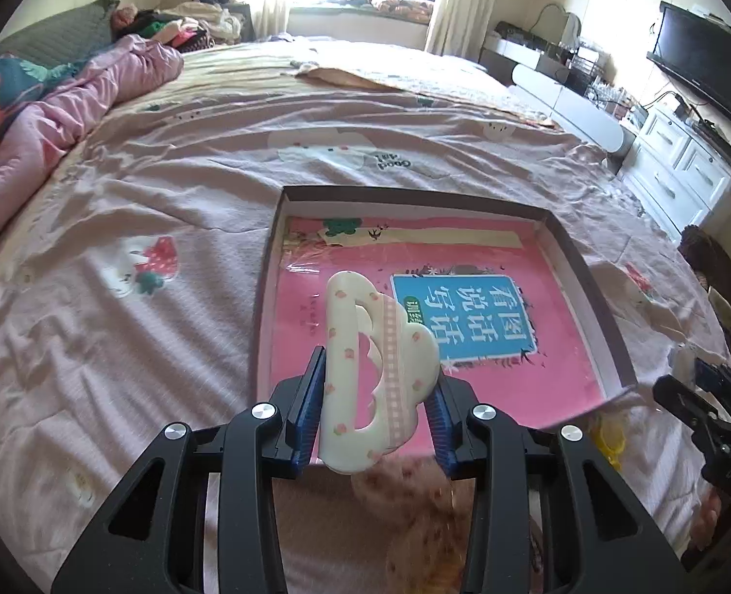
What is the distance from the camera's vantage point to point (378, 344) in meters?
0.106

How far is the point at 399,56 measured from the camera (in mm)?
963

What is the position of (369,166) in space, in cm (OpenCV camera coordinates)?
(0.4, -16.5, 35.4)

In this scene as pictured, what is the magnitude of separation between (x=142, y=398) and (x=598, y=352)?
1.272ft

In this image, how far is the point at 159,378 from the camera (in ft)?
0.555

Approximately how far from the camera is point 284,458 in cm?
6.4

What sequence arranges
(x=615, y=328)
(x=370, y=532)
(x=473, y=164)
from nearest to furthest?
1. (x=370, y=532)
2. (x=615, y=328)
3. (x=473, y=164)

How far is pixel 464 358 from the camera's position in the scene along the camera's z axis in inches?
8.40

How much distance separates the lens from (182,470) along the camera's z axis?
5.3cm

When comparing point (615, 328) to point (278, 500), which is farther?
point (615, 328)

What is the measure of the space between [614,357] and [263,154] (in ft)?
1.524

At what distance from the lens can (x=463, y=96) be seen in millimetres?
655

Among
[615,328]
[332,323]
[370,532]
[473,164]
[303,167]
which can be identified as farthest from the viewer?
[473,164]

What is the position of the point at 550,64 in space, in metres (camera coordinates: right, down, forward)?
(1.238, -1.546, 1.258)

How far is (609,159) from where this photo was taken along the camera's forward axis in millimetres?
1007

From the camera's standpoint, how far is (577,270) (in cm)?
26.1

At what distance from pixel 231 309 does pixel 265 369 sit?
0.201 feet

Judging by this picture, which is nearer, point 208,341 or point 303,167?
point 208,341

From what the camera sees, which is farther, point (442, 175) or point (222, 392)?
point (442, 175)

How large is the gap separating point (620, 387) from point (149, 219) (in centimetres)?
49.1

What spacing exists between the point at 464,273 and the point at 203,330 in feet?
0.745

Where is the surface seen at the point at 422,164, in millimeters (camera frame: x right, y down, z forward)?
(76, -176, 367)

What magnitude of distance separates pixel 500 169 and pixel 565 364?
31.6cm
